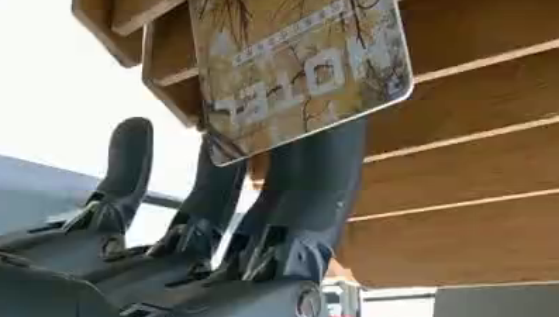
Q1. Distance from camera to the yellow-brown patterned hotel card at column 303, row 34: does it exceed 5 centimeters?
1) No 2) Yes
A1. 2

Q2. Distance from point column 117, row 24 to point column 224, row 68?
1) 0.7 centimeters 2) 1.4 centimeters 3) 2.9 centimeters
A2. 3

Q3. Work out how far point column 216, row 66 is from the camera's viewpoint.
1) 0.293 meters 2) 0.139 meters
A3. 2

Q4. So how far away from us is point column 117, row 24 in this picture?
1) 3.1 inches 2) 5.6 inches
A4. 2

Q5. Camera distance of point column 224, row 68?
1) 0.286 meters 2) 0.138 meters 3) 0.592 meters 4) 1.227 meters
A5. 2

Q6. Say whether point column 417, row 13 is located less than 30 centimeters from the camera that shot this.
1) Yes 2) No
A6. 1

